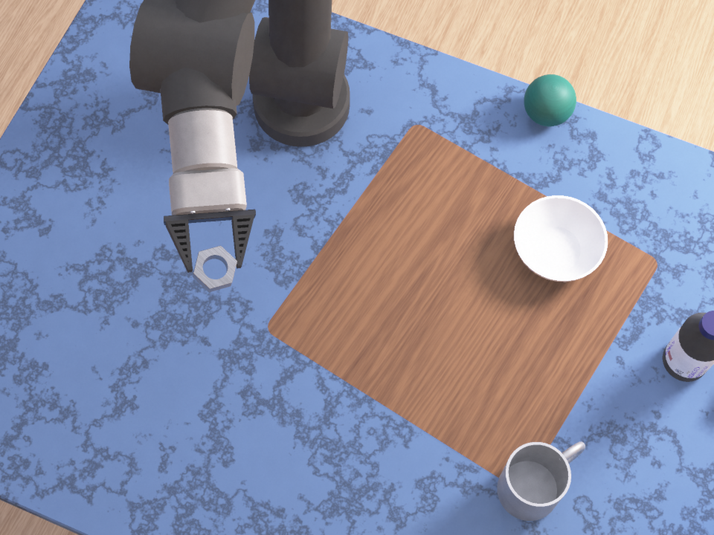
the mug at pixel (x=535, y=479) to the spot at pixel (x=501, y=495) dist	0.05 m
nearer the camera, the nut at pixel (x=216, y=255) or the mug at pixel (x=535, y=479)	the nut
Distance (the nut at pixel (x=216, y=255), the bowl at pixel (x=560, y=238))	0.51 m
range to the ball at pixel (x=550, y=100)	1.53 m
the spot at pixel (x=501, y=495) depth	1.37 m
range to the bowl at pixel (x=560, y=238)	1.52 m
